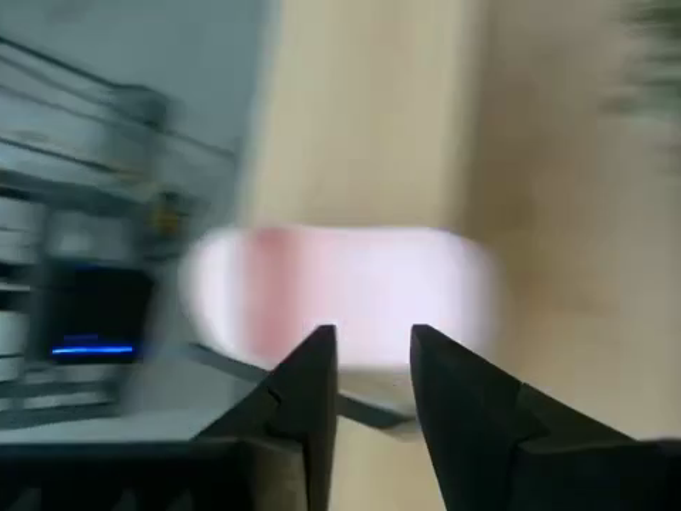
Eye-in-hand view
Prompt: Project the fingertip-to-slide located at (339, 290) vector onto the approach axis: how long is it?
A. 0.314 metres
B. 0.154 metres
Response: B. 0.154 metres

